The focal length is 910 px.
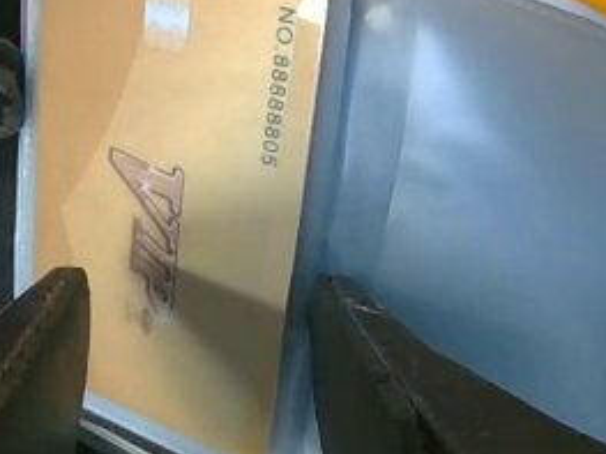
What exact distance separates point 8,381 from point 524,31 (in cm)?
8.3

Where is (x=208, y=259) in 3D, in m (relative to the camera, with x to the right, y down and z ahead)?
(-0.016, 0.005, 0.155)

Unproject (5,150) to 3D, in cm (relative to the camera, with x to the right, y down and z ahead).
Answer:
(-5.9, -1.5, 17.7)

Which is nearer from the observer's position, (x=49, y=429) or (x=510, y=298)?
(x=49, y=429)

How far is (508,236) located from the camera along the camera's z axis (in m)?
0.139

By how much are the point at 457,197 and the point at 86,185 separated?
67 millimetres

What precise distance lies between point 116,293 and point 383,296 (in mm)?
50

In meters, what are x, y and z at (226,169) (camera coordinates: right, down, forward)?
(-0.013, -0.010, 0.149)

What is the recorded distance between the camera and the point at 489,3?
0.128 m

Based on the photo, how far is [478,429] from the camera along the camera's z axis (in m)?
0.085

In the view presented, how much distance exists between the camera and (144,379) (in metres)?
0.169

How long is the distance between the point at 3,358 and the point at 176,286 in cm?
6.2

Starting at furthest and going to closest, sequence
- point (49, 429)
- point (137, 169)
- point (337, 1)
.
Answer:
point (137, 169) → point (337, 1) → point (49, 429)

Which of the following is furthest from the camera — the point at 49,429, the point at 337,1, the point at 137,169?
the point at 137,169

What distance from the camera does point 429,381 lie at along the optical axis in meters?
0.098

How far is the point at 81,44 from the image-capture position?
6.06 inches

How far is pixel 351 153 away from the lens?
145mm

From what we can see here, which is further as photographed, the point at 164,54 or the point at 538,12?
the point at 164,54

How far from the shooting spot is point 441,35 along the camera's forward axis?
5.24 inches

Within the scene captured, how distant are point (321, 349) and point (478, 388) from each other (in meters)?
0.042

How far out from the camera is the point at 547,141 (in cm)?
13.2

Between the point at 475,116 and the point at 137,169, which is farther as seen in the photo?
the point at 137,169

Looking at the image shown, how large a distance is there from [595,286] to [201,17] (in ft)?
0.235
